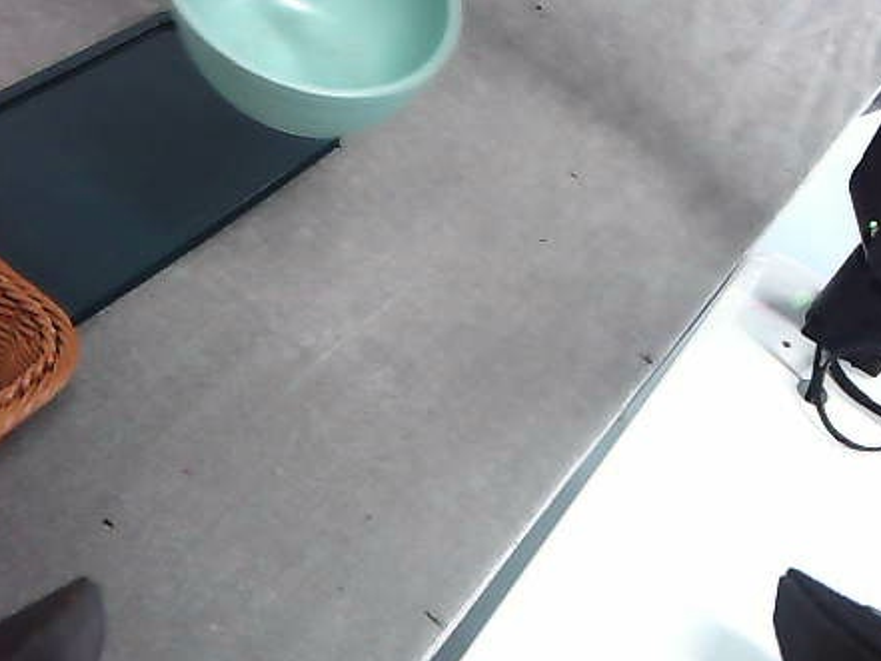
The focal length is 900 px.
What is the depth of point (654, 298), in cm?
58.6
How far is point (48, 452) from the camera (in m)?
0.44
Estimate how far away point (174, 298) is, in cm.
50.6
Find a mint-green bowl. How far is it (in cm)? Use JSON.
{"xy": [318, 54], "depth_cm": 48.9}
